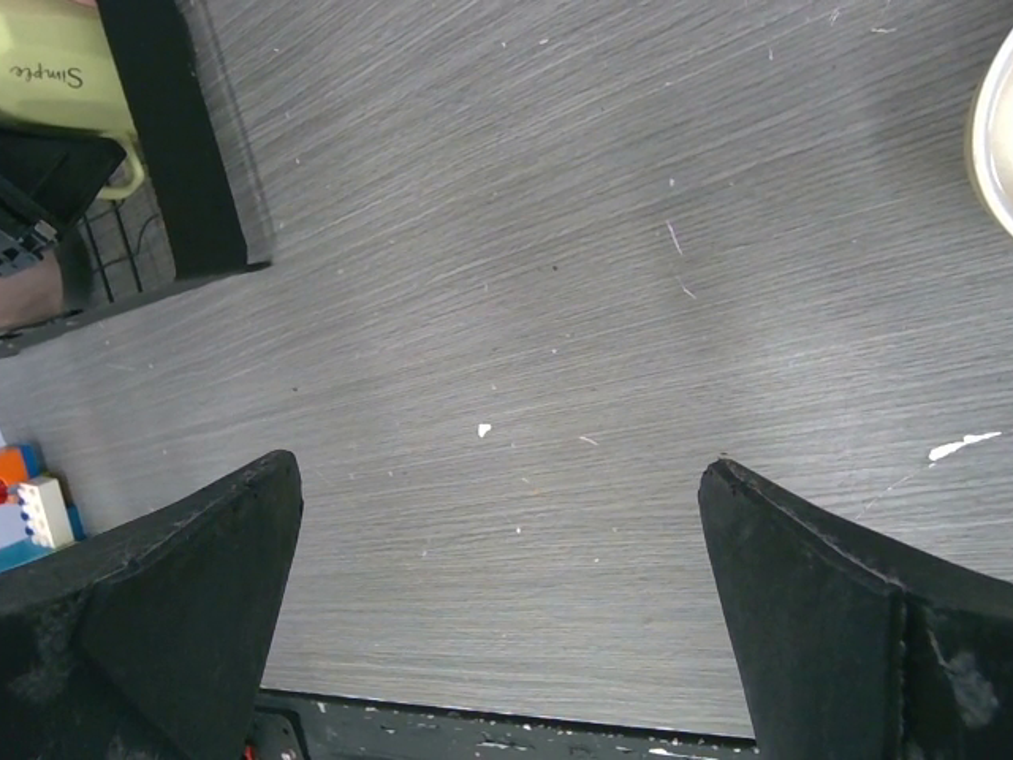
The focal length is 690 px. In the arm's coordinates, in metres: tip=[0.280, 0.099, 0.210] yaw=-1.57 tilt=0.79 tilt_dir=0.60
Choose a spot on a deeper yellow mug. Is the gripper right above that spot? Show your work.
Deeper yellow mug: pixel (5, 56)
Going straight down, the gripper lands at: (718, 336)
Offset right in the image: about -0.335 m
Offset up in the image: about 0.134 m
Image right, in the arm's axes = (cos(yaw), sin(yaw)) = (cos(-1.57), sin(-1.57)) = (0.001, -1.000)
Image up, in the arm's axes = (-sin(yaw), cos(yaw)) = (1.000, 0.001)
Move = offset right * image right + offset up * image up = -0.335 * (0.001, -1.000) + 0.134 * (1.000, 0.001) = (0.134, 0.335) m
Goal = tip + move = (0.280, 0.099) + (0.134, 0.335) = (0.414, 0.434) m
Length of the move = sqrt(0.134^2 + 0.335^2) = 0.361 m
Lined up (within 0.02 m)? 0.361 >= 0.02, so no
